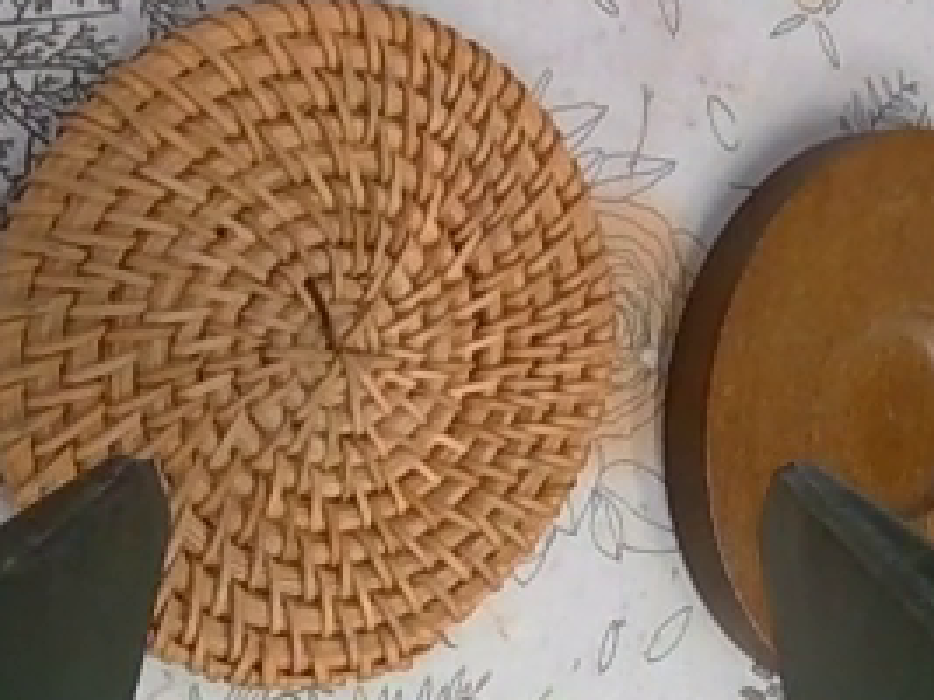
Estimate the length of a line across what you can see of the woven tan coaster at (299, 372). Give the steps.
Actual span ≈ 9.5 cm
Opposite edges: (86, 99), (522, 558)
Apparent span = √((522 − 86)² + (558 − 99)²) = 633 px
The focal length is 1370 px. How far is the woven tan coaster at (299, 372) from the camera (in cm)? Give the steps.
Depth = focal length × actual span / apparent span = 1370 × 9.5 / 633 = 20.6 cm
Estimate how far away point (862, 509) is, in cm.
12.5
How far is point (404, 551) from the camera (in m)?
0.204
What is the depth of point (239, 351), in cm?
18.8
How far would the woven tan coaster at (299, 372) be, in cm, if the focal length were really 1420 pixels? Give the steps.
Depth = focal length × actual span / apparent span = 1420 × 9.5 / 633 = 21.3 cm
